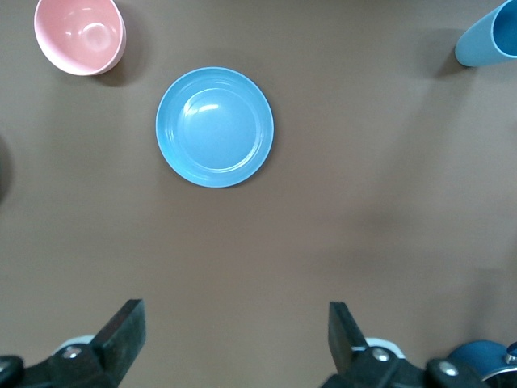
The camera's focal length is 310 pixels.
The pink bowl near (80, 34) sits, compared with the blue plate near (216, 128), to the left in the photo.
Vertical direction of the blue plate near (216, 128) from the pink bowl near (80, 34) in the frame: down
